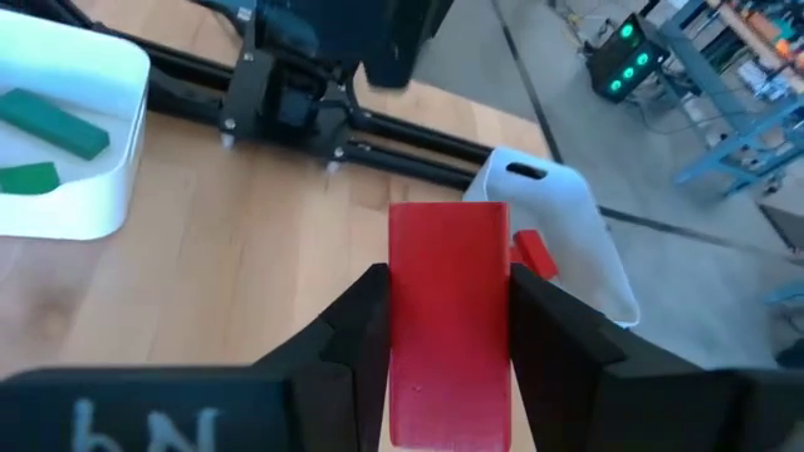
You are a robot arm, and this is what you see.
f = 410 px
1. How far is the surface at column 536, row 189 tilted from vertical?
7 degrees.
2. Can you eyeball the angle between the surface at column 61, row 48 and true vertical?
7 degrees.
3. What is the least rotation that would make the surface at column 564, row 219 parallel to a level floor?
86 degrees.
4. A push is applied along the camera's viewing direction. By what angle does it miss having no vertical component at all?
48 degrees.
